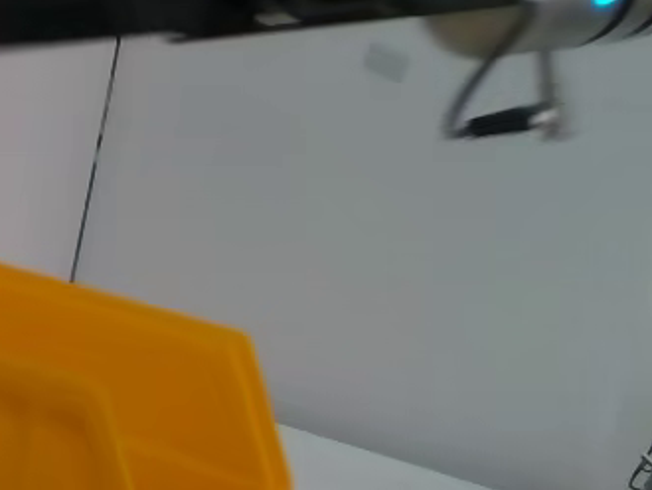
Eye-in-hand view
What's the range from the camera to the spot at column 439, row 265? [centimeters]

Roughly 83.3 centimeters

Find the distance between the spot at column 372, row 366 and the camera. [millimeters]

Roughly 848 millimeters

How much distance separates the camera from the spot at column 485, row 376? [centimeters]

Roughly 83.0 centimeters

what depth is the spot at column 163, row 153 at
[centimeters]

Roughly 87.8 centimeters

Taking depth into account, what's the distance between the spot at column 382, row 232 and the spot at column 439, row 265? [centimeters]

Roughly 4.6 centimeters

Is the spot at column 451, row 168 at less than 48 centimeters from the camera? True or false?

False

